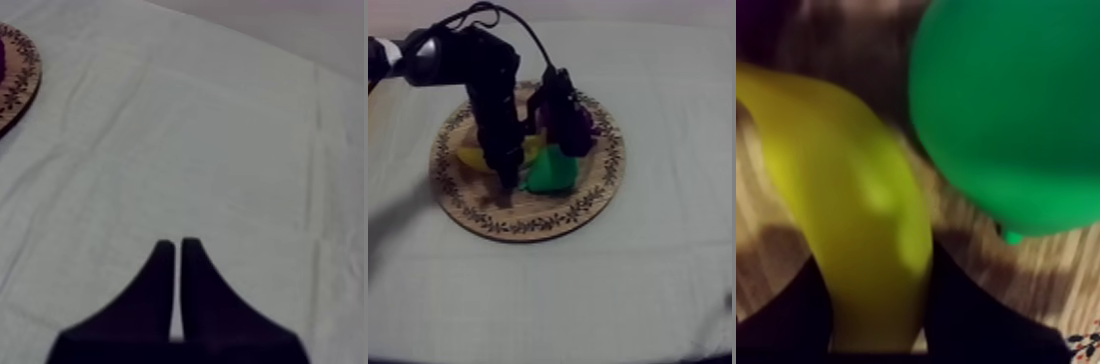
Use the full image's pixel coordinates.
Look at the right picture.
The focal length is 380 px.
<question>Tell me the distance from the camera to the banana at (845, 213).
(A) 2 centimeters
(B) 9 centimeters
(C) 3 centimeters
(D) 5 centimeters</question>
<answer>B</answer>
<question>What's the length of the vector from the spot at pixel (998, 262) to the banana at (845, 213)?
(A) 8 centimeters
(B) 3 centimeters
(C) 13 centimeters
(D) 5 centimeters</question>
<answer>A</answer>
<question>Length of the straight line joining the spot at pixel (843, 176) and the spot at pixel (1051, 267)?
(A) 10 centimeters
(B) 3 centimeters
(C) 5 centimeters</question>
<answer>A</answer>
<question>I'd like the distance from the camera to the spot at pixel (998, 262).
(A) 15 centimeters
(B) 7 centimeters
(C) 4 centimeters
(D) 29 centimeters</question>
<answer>A</answer>
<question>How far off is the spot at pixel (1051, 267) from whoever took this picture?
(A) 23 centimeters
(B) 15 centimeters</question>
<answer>B</answer>
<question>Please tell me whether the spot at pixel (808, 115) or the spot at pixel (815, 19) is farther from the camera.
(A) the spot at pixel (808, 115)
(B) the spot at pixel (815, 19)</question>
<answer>B</answer>
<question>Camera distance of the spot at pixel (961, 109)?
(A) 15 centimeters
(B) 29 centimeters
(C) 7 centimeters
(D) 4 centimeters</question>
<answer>C</answer>
